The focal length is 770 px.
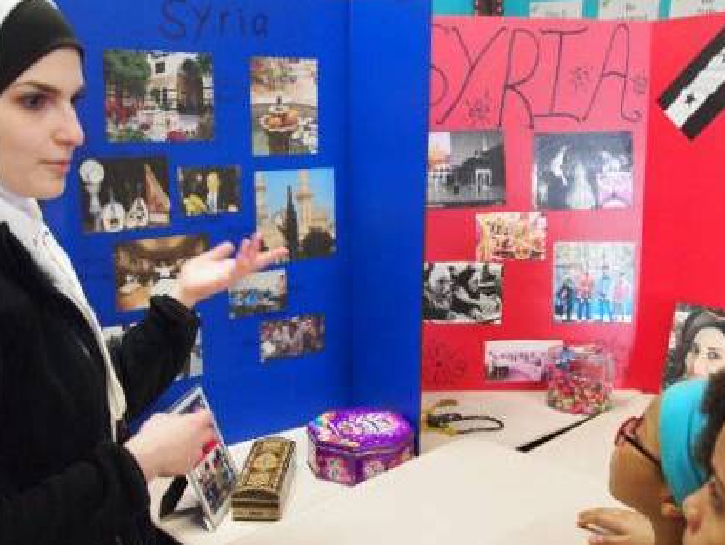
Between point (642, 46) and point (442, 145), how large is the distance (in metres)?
0.56

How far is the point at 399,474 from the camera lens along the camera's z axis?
1.49 meters

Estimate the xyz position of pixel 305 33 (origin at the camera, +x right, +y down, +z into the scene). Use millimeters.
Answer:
(-121, -502, 1645)

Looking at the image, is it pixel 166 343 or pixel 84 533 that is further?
pixel 166 343

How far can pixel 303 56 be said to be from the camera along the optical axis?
1654 mm

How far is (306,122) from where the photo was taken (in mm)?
1678

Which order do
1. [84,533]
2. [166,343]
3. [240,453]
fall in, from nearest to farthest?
1. [84,533]
2. [166,343]
3. [240,453]

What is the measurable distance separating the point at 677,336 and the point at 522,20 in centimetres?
89

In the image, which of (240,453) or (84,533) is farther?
(240,453)

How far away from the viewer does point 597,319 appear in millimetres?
2045

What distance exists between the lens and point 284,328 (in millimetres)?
1728

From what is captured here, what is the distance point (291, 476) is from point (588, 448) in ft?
2.18

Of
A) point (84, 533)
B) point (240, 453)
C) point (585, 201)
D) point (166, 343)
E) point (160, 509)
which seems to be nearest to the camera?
point (84, 533)

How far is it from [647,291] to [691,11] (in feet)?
4.45

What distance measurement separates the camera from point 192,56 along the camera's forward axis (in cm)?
151

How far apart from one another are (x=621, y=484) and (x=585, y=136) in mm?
1188

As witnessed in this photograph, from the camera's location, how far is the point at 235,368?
66.2 inches

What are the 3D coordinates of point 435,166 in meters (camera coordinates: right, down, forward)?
(0.18, -0.27, 1.95)

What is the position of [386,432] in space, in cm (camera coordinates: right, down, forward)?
(5, 32, 156)

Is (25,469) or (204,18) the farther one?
(204,18)

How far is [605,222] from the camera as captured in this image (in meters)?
2.02

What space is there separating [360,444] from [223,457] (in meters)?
0.27

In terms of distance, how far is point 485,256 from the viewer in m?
2.00
